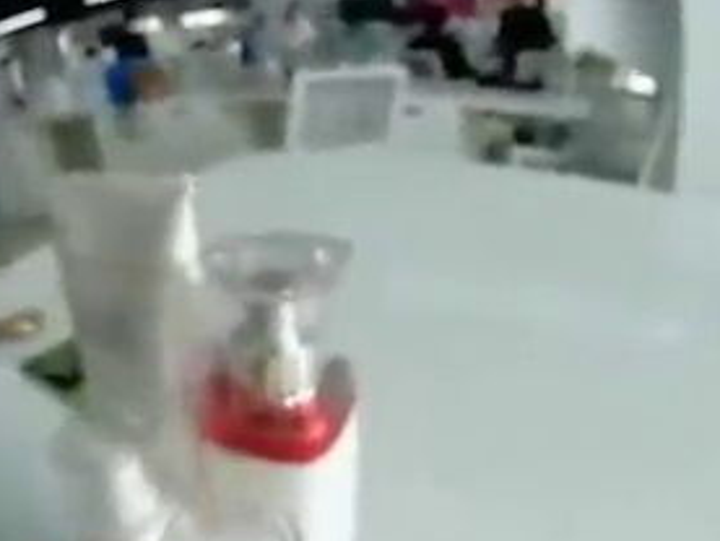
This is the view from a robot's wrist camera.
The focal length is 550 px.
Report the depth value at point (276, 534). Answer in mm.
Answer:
About 105 mm.
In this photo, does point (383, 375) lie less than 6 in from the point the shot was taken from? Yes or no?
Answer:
No.
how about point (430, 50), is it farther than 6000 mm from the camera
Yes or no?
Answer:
No.
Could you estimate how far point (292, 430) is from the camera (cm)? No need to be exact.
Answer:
About 14 cm.
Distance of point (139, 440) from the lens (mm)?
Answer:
About 140 mm.
